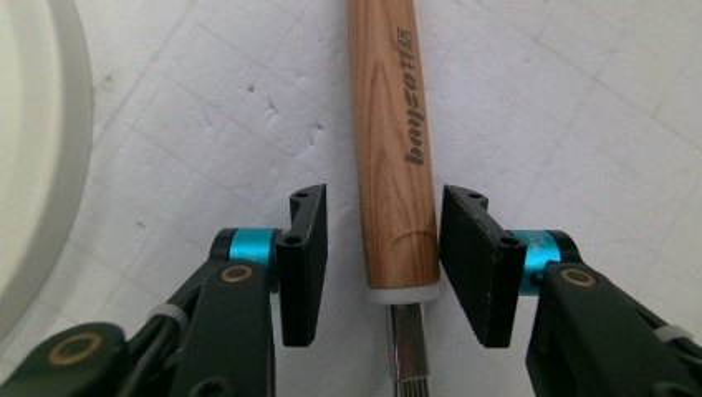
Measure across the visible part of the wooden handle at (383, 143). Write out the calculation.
True size ≈ 1.7 cm
Endpoints: (357, 145), (428, 140)
Apparent size = √((428 − 357)² + (145 − 140)²) = 71 px
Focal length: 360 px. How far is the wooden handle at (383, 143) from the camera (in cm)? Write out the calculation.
Distance from the camera = focal length × true size ÷ apparent size = 360 × 1.7 ÷ 71 = 8.6 cm
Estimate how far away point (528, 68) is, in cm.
12.1
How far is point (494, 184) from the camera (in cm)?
11.8
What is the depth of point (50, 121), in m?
0.100
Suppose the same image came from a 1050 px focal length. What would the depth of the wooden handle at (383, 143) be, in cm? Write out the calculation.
Distance from the camera = focal length × true size ÷ apparent size = 1050 × 1.7 ÷ 71 = 25.1 cm
